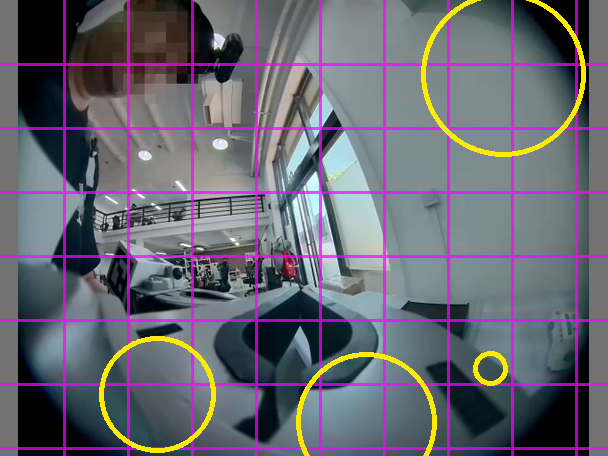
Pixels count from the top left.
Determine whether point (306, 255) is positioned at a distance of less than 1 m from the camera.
No
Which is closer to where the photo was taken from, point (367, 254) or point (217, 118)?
Point (367, 254)
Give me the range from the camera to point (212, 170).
Roughly 4.82 m
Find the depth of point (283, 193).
Roughly 4.01 m
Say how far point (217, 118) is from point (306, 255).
Roughly 4.98 m
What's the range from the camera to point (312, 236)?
Roughly 2.71 m
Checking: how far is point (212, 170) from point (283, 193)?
Roughly 3.54 m
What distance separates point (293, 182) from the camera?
Roughly 3.02 m
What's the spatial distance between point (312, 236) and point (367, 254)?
Roughly 1.34 m
